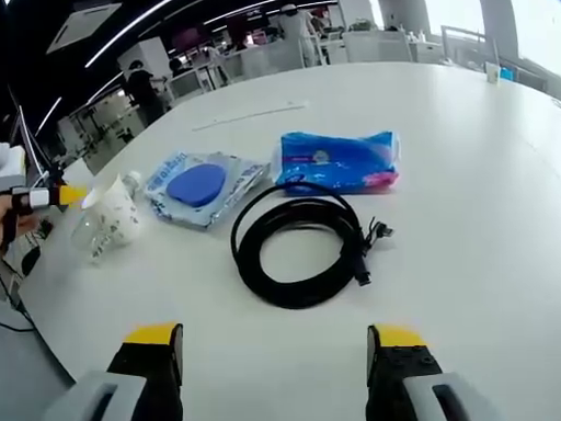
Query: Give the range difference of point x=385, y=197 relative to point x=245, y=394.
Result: Close to 0.098 metres.
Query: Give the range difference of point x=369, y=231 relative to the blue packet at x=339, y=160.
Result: Close to -0.083 metres.
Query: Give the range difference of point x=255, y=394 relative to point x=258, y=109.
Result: Close to -0.414 metres.
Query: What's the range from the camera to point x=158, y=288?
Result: Roughly 0.196 metres from the viewpoint.
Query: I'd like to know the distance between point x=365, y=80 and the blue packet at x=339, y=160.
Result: I get 0.471 metres.
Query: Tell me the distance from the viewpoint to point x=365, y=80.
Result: The camera is 0.553 metres from point x=365, y=80.
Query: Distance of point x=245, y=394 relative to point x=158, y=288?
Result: Around 0.136 metres.
